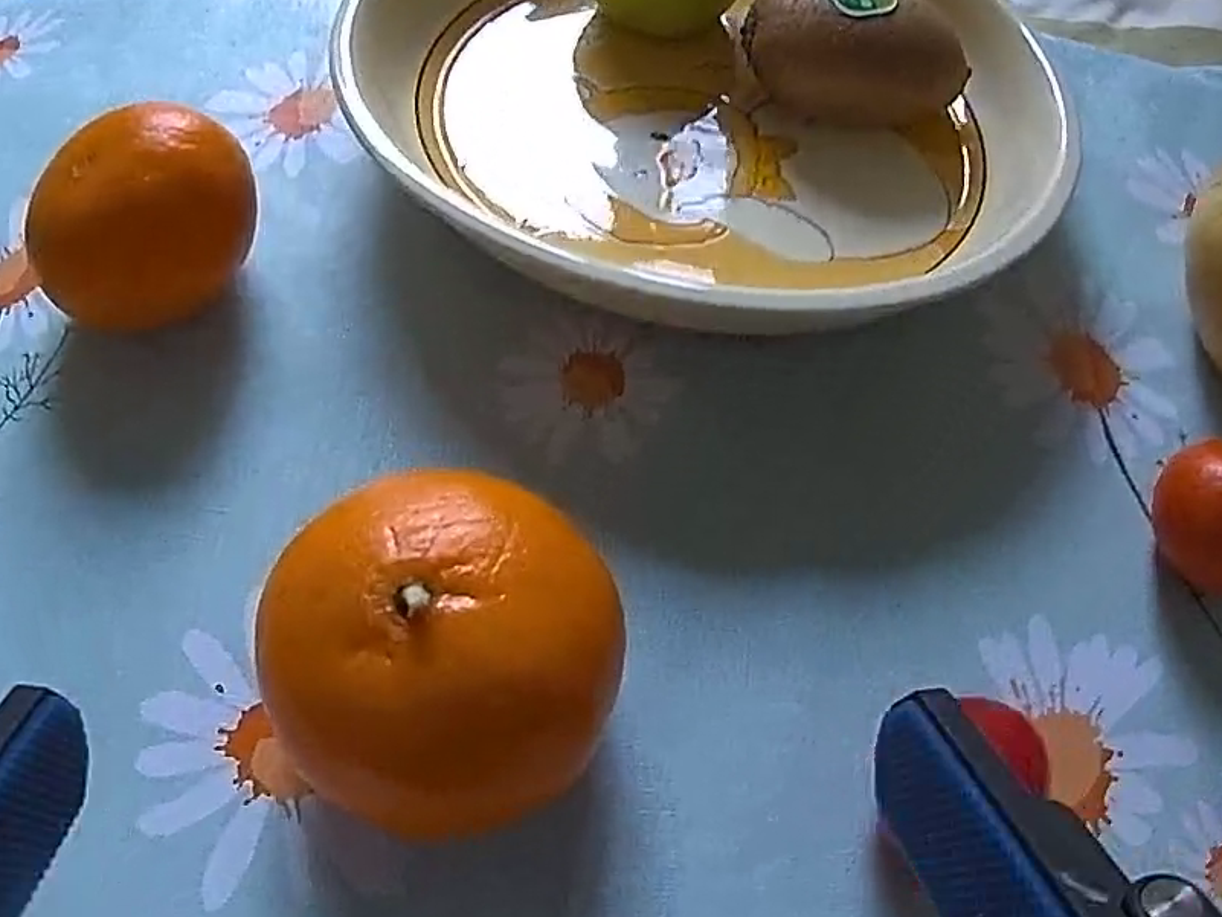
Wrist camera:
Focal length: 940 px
further back: the kiwi or the orange seen at (435, 629)	The kiwi
the orange seen at (435, 629) span across	5.6 cm
measured distance the orange seen at (435, 629) to the kiwi seen at (858, 51)	18.1 cm
